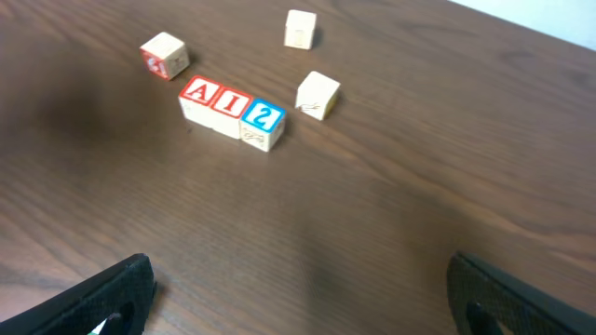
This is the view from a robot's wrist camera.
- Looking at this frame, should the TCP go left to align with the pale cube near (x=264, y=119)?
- yes
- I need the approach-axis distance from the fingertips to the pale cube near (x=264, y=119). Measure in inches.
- 7.1 in
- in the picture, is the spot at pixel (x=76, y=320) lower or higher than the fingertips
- lower
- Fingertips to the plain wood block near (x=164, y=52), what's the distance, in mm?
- 269 mm
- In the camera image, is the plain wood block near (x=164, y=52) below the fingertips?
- no
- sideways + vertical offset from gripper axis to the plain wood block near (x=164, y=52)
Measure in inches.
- 5.0 in to the left, then 2.0 in up
